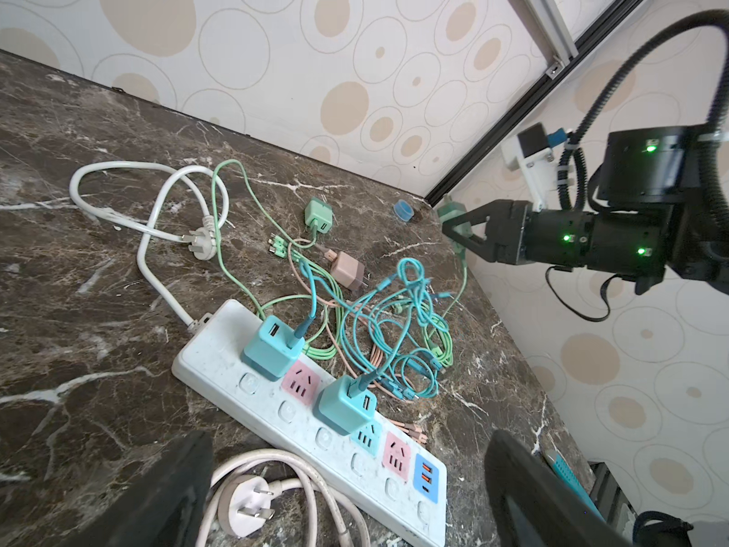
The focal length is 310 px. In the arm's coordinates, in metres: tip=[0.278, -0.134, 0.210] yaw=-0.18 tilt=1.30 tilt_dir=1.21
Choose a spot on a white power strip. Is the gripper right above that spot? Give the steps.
White power strip: pixel (392, 481)
Going straight down, the gripper lands at: (181, 535)
Offset right in the picture ~ 0.173 m
Offset up in the picture ~ 0.045 m
Picture right, in the arm's axes = (cos(yaw), sin(yaw)) = (cos(-0.18), sin(-0.18)) = (0.984, -0.179)
Picture up, in the arm's axes = (-sin(yaw), cos(yaw)) = (0.179, 0.984)
Move = offset right * picture right + offset up * picture up = 0.173 * (0.984, -0.179) + 0.045 * (0.179, 0.984) = (0.178, 0.013) m
Target = tip + move = (0.278, -0.134) + (0.178, 0.013) = (0.456, -0.121) m
Length of the move = sqrt(0.178**2 + 0.013**2) = 0.178 m
Lined up (within 0.02 m)? 0.178 >= 0.02, so no
